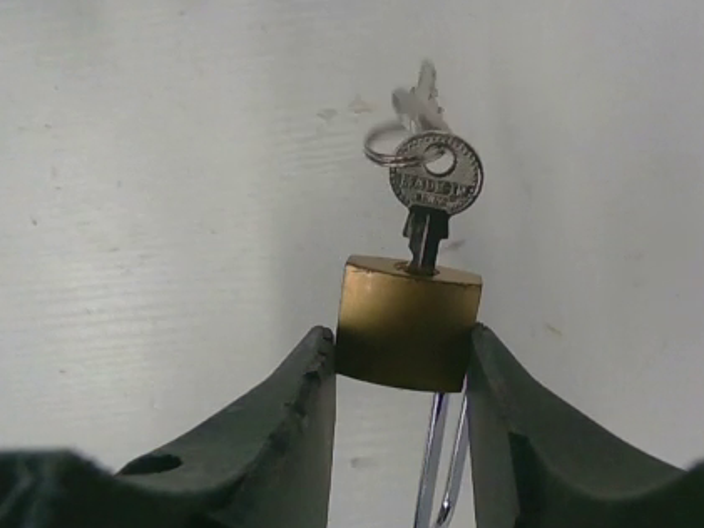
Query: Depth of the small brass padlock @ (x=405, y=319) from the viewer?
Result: Somewhere near 13.8 cm.
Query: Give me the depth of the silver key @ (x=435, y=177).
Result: About 13.5 cm from the camera.
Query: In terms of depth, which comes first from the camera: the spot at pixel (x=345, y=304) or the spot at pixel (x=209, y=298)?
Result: The spot at pixel (x=345, y=304) is closer.
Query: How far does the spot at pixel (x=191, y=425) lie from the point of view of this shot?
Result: About 27.5 cm.
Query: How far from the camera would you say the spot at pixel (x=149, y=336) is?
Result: The depth is 27.2 cm.
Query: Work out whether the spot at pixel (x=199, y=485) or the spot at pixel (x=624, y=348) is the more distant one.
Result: The spot at pixel (x=624, y=348) is farther.
